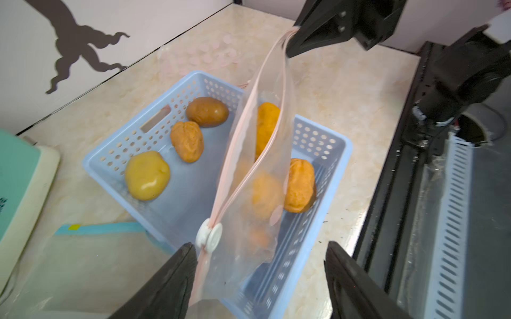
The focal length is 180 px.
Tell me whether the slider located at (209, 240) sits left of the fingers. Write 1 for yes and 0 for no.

1

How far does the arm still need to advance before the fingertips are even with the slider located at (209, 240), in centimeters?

0.8 cm.

